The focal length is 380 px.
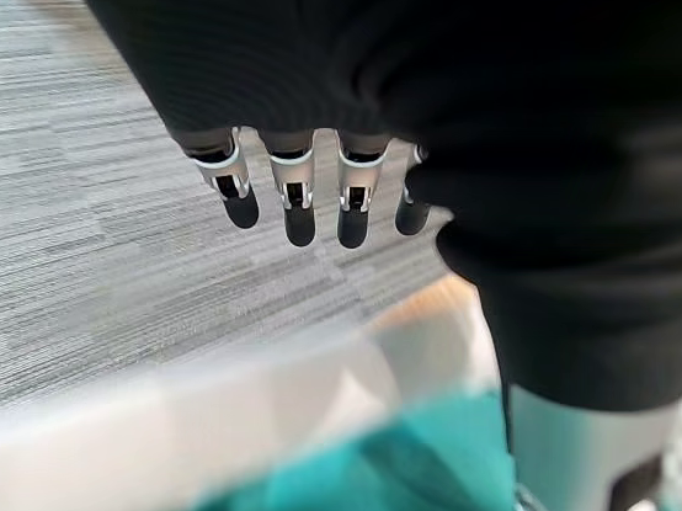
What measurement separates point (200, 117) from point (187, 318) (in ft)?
1.82

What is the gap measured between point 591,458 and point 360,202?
0.415 ft

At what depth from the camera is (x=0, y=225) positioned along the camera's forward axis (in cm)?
55.8

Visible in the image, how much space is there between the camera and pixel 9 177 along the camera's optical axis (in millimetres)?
602

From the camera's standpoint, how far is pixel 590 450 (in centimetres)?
5.9

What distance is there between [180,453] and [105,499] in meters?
0.03

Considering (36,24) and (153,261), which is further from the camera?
(36,24)

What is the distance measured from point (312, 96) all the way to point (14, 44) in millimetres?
978

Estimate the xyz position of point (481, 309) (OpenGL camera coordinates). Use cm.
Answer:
(2.5, -1.0, -6.7)

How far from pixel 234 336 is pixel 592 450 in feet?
1.92

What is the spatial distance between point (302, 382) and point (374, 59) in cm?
13.6

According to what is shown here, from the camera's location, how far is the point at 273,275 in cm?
67.8

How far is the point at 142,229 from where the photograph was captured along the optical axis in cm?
63.4

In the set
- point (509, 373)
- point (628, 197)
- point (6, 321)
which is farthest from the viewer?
point (6, 321)

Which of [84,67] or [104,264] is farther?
[84,67]

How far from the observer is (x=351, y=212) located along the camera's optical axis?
0.571ft

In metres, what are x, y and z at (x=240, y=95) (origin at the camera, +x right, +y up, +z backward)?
(-0.020, 0.031, -0.077)

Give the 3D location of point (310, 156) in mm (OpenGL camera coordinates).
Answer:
(-12, 38, -152)

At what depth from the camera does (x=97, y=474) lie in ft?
0.41

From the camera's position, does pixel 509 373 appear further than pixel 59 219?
No

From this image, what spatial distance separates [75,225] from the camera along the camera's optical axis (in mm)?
598

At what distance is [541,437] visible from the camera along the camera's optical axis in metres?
0.06

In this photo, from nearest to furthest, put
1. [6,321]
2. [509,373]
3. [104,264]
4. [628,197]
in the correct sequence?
1. [628,197]
2. [509,373]
3. [6,321]
4. [104,264]
